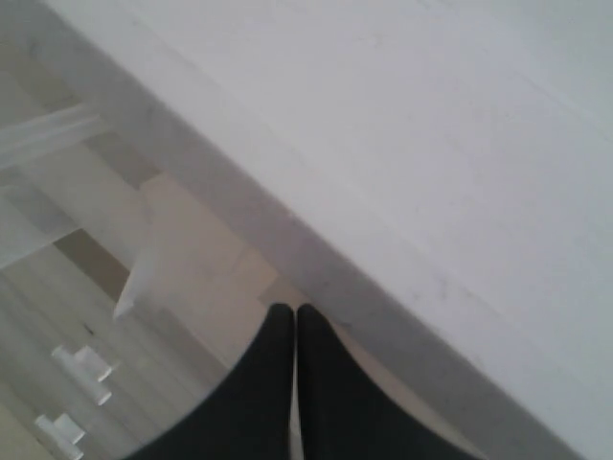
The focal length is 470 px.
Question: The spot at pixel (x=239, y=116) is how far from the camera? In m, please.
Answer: Maybe 0.105 m.

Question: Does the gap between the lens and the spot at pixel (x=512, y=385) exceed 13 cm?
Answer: No

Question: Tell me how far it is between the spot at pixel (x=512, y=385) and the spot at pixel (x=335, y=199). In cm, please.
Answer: It's about 5.1 cm.

